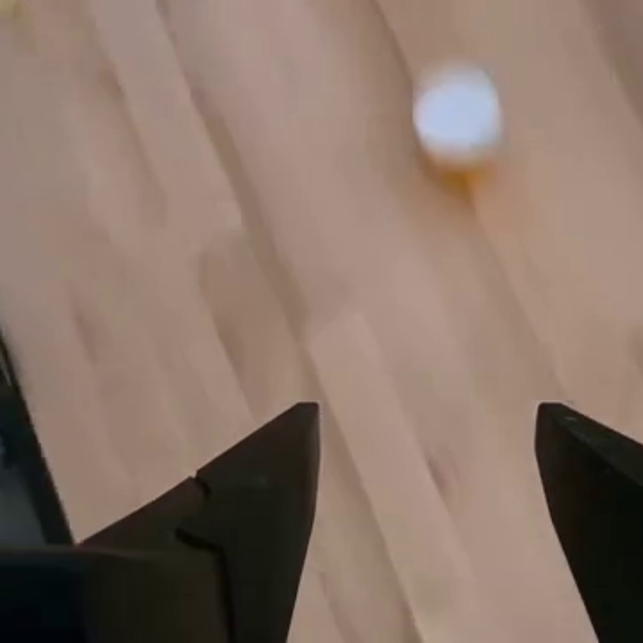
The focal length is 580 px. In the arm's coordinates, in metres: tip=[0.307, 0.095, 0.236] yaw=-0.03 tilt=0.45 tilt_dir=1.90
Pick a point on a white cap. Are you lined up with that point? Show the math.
White cap: pixel (458, 116)
Spot straight below the gripper: (463, 383)
Gap right in the image ≈ 0.000 m
Gap up in the image ≈ 0.138 m
Image right, in the arm's axes = (cos(yaw), sin(yaw)) = (cos(-0.03), sin(-0.03)) = (1.000, -0.030)
Image up, in the arm's axes = (-sin(yaw), cos(yaw)) = (0.030, 1.000)
Move = gap right × image right + gap up × image up = 0.000 × (1.000, -0.030) + 0.138 × (0.030, 1.000) = (0.004, 0.138) m
Target = tip + move = (0.307, 0.095) + (0.004, 0.138) = (0.311, 0.233) m
Distance to move = √(0.004² + 0.138²) = 0.138 m
Lined up (within 0.02 m)? 0.138 ≥ 0.02, so no
